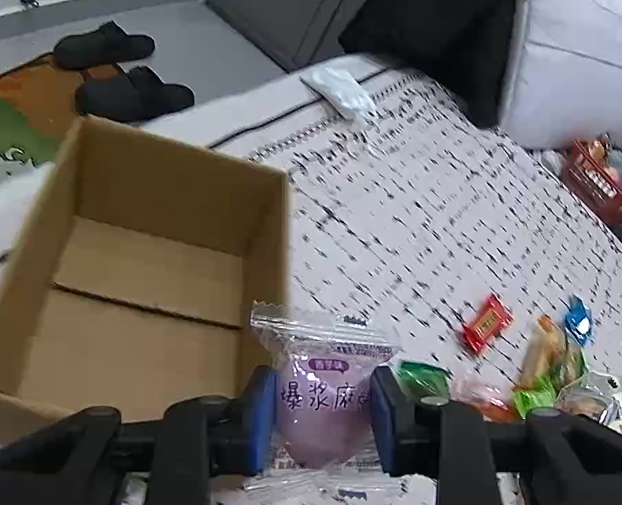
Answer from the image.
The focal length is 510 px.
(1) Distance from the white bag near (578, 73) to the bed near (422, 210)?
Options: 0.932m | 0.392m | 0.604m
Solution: 0.392m
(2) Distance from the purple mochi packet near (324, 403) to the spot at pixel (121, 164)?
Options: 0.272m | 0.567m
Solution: 0.272m
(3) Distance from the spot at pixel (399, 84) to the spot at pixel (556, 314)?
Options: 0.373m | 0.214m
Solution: 0.373m
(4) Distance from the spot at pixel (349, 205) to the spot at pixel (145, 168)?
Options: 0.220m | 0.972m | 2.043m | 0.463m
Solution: 0.220m
